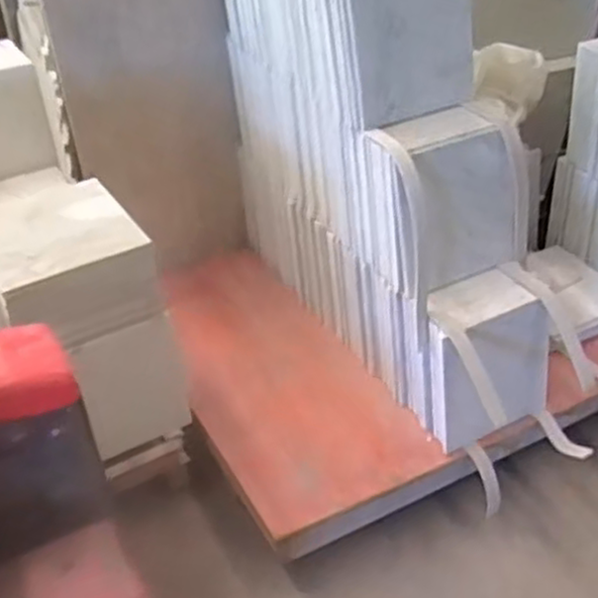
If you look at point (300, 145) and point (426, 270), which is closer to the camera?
point (426, 270)

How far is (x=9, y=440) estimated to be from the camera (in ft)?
3.71

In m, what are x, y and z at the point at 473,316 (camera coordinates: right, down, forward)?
(0.384, 0.041, 1.655)

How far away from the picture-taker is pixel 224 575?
1611 mm

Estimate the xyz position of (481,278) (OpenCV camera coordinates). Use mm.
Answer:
(434, -44, 1801)

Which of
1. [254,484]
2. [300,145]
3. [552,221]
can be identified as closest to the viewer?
[254,484]

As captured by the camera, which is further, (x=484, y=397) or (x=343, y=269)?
(x=343, y=269)

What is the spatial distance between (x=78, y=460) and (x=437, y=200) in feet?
3.14

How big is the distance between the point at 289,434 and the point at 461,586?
0.55 meters

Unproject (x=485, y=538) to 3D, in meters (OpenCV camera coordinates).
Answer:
(0.461, 0.590, 1.793)

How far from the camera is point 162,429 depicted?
1.76 m

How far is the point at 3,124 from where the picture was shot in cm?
201.7

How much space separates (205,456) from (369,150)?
82.3 cm

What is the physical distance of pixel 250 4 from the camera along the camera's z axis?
6.354ft

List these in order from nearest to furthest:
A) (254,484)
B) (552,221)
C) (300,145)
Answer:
1. (254,484)
2. (300,145)
3. (552,221)

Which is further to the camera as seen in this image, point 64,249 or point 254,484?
point 254,484

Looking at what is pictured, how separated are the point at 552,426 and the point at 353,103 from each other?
92.5 cm

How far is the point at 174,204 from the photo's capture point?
2.28 metres

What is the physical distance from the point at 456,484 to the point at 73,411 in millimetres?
981

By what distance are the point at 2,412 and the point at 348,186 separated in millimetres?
1010

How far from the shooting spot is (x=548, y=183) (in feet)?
8.32

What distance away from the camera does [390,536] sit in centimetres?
171.0

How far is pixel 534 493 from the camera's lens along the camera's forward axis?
1.89 meters
